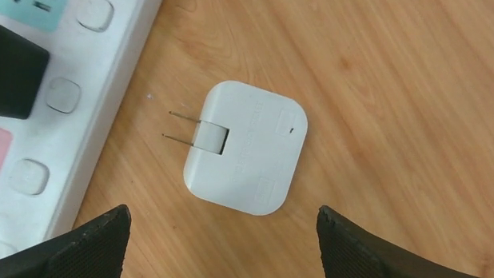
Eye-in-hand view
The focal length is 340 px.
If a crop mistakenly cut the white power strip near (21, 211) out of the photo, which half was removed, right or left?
Left
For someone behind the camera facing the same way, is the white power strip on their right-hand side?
No
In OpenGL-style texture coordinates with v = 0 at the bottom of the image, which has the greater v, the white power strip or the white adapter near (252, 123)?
The white adapter
